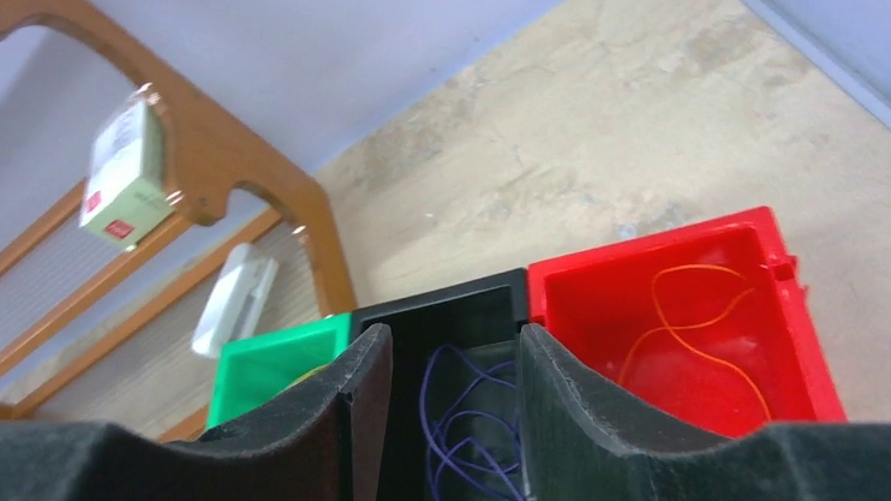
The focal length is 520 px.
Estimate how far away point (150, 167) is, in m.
0.323
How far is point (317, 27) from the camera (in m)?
0.448
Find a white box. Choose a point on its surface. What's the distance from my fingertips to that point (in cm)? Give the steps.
Where the fingertips would meet: pixel (455, 334), depth ≈ 15.0 cm
White box: pixel (124, 207), depth ≈ 32.3 cm
Forward = object depth − fingertip depth = 32.3 − 15.0 = 17.3 cm
Right of the fingertips ≈ -20.9 cm
Down from the fingertips ≈ -6.1 cm
Total distance = √(forward² + right² + down²) = √(17.3² + (-20.9)² + (-6.1)²) = 27.8 cm
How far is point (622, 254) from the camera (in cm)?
26.2
